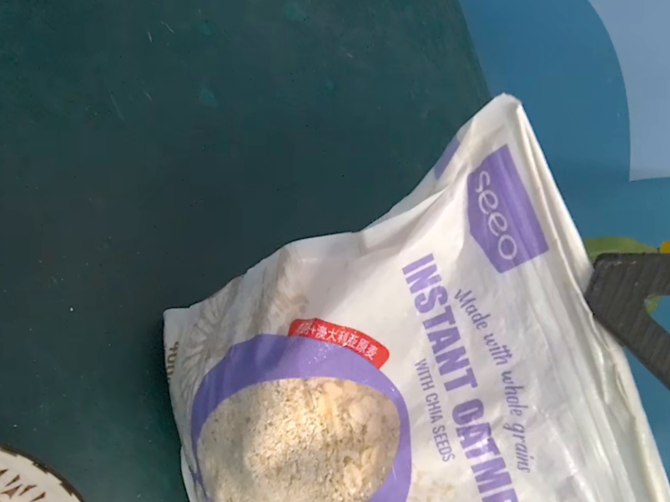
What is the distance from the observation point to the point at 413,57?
1.606 ft

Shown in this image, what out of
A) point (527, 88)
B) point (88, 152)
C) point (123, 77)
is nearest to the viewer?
point (88, 152)

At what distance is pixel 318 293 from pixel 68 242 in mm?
140

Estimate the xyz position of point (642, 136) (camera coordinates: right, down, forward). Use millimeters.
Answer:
(293, -99, 525)

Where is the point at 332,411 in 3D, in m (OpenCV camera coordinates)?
(0.000, 0.053, 0.191)

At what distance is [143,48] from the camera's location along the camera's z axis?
0.33 m

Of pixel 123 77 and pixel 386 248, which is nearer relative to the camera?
pixel 386 248

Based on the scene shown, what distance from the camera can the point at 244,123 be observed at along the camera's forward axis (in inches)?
14.00

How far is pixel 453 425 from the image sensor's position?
175 millimetres

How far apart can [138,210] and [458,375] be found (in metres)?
0.19

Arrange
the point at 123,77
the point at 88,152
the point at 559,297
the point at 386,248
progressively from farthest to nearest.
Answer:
the point at 123,77, the point at 88,152, the point at 386,248, the point at 559,297

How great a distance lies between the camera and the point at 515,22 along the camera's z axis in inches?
23.08

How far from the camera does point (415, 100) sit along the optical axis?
1.559 ft

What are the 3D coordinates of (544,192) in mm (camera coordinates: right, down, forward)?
(62, -15, 163)

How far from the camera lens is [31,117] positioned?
0.28m

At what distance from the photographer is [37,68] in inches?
11.28

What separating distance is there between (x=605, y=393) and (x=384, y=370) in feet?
0.22

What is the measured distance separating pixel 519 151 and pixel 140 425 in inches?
8.01

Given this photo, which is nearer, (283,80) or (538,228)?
(538,228)

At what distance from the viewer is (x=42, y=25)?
295mm

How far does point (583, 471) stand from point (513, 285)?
55mm

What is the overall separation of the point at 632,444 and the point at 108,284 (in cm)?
23.1

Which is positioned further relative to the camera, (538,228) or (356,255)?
(356,255)
